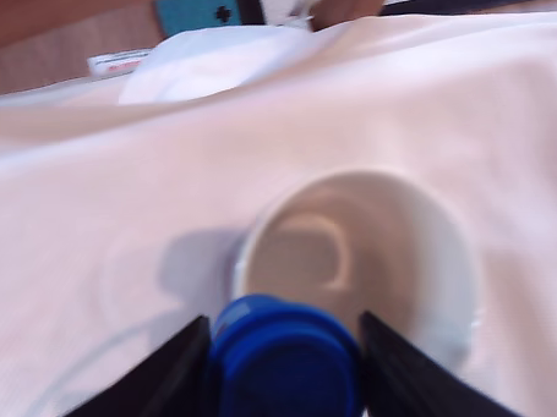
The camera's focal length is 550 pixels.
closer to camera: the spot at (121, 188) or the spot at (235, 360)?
The spot at (235, 360).

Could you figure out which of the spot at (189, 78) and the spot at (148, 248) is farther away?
The spot at (189, 78).

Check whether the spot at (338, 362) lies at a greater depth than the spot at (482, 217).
No.

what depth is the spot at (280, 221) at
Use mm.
About 246 mm.

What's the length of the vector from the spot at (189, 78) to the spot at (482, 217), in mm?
About 196 mm.

